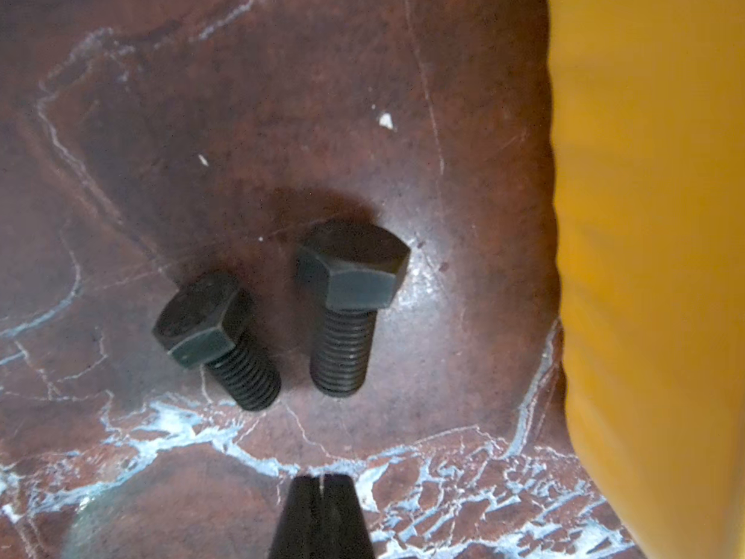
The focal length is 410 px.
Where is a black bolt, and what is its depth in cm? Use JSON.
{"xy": [202, 322], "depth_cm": 8.7}
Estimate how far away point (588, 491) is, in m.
0.149
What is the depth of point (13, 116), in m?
0.088
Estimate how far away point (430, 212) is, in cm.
10.6
